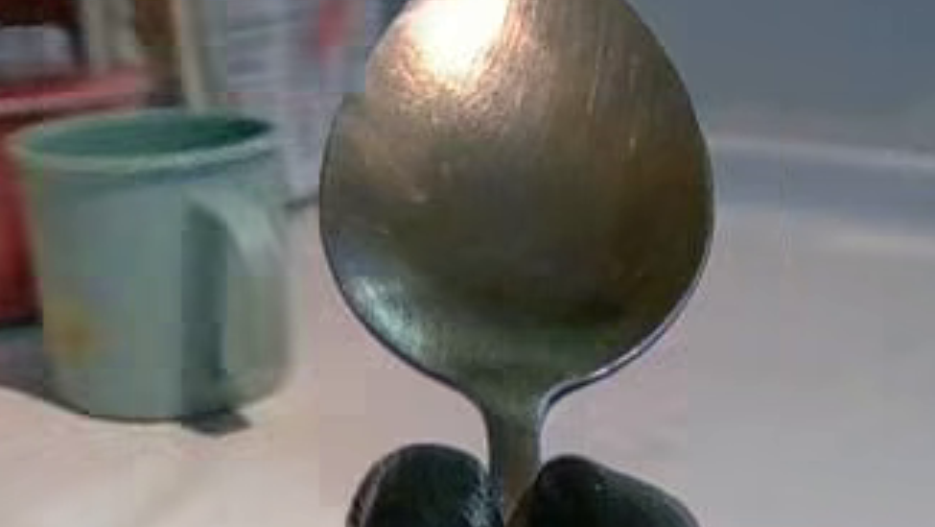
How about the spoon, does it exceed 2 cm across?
Yes

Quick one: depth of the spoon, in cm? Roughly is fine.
Seen from the camera, the spoon lies at a depth of 12 cm.

